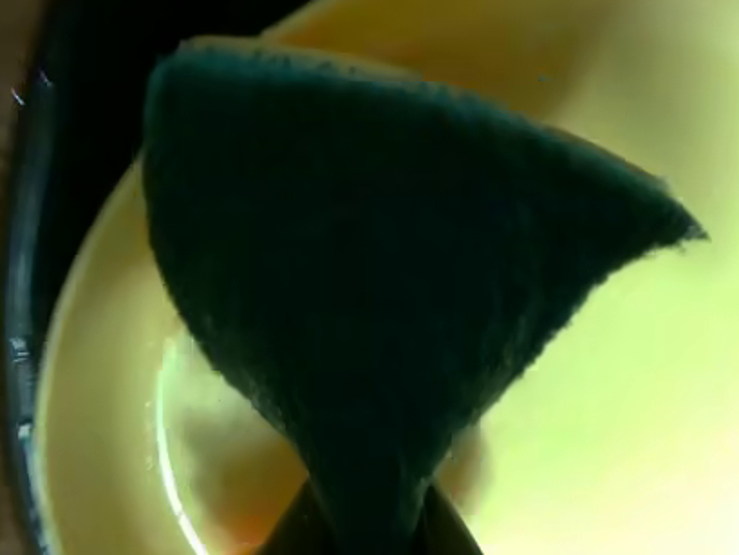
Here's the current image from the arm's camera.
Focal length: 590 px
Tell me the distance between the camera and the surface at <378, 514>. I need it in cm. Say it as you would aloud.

eight centimetres

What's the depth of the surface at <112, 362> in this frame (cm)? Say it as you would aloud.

ten centimetres

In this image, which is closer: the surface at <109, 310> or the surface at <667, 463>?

the surface at <109, 310>

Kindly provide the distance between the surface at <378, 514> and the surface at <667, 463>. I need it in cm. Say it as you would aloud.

eight centimetres

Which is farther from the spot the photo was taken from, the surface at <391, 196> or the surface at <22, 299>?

the surface at <22, 299>

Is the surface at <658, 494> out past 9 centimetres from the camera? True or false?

true

